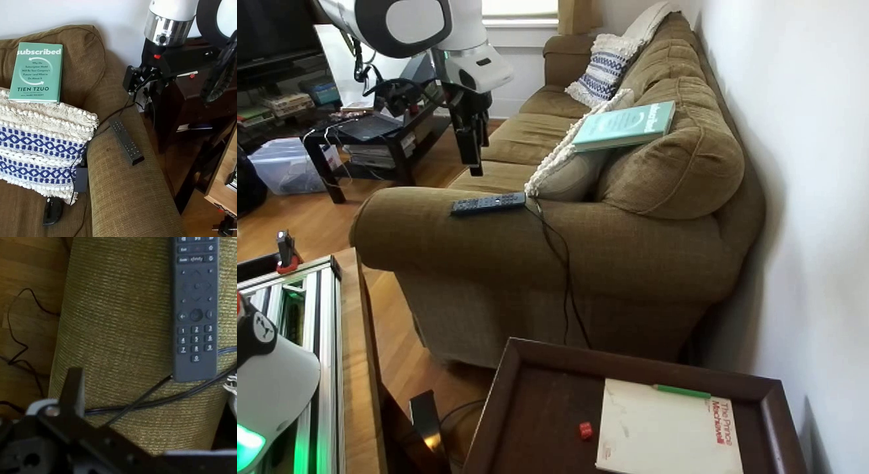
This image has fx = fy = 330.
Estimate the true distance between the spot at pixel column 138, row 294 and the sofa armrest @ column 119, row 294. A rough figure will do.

Roughly 2 centimeters

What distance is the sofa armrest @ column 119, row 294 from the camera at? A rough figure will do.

Roughly 33 centimeters

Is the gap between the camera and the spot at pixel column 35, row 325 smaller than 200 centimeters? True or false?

True

